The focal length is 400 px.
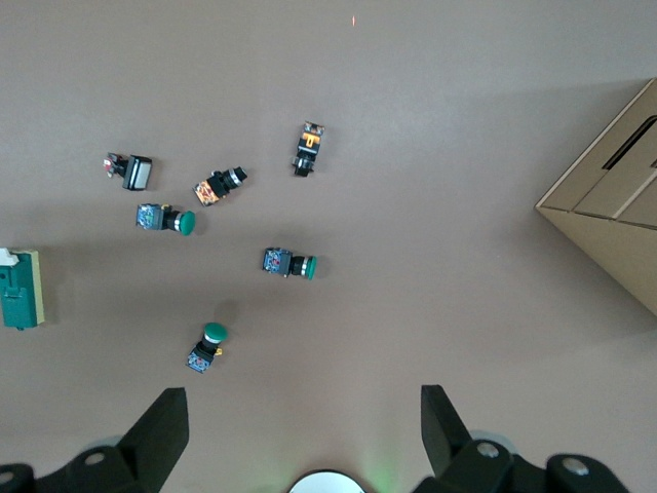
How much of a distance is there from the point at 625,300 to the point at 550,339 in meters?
0.134

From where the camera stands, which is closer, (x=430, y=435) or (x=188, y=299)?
(x=430, y=435)

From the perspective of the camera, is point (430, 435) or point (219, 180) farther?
point (219, 180)

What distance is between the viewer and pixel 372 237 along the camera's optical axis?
0.622m

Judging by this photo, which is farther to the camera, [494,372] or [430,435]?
[494,372]

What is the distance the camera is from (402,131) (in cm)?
59.0

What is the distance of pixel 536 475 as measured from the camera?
0.330 feet

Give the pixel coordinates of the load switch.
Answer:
[21,290]

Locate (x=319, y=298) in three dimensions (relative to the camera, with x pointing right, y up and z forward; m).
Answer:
(-0.018, -0.081, 0.642)

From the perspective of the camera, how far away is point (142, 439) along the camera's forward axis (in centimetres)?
11.4

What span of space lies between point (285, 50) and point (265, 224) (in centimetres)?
25.4

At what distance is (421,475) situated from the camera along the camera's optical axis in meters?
0.708

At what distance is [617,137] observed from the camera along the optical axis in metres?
0.547

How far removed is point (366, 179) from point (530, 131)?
0.828 feet

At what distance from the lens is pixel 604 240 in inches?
19.94

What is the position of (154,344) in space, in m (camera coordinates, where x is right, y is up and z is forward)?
(-0.295, -0.161, 0.660)

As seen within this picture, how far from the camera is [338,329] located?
0.653 m

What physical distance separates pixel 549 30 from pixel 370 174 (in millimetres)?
324
